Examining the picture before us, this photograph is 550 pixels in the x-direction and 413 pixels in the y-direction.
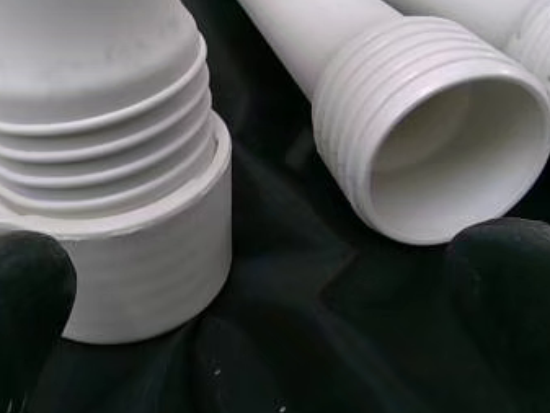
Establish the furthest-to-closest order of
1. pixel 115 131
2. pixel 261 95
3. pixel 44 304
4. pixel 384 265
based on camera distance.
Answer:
1. pixel 261 95
2. pixel 384 265
3. pixel 115 131
4. pixel 44 304

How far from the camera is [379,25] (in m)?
0.19

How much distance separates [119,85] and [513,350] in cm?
8.0

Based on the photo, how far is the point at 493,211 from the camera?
0.19 meters

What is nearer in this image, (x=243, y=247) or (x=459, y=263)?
(x=459, y=263)

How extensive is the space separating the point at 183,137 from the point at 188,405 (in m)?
0.06

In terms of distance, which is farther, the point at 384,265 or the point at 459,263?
the point at 384,265

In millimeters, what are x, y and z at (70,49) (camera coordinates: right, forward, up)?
(-38, 119, 29)

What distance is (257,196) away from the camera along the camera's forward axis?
200 mm

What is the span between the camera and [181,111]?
13.4 cm

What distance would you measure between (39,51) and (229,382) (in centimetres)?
8.2

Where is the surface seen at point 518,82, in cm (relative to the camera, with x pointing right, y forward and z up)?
(5.7, 16.4, 3.0)

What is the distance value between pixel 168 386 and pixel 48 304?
6.8 cm

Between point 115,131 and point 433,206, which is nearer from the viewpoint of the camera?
point 115,131

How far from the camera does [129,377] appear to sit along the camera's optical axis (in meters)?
0.15

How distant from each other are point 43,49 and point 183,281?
0.06 meters

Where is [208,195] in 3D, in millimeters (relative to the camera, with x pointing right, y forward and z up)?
(-15, 147, 3)

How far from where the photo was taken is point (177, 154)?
0.14m

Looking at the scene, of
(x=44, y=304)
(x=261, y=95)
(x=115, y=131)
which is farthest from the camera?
(x=261, y=95)

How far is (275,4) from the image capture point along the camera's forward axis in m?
0.24

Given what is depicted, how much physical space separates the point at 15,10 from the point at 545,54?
145 mm

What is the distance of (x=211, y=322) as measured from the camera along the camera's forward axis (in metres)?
0.16

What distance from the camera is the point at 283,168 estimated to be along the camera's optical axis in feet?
0.70
